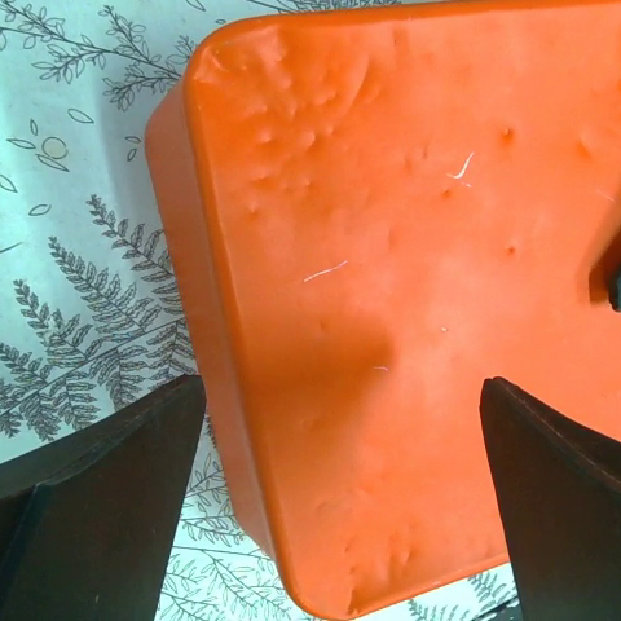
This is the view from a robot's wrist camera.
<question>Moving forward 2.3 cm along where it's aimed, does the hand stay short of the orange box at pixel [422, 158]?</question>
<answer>yes</answer>
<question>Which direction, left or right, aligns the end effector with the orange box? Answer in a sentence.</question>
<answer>In this image, the orange box sits on the gripper's right.</answer>
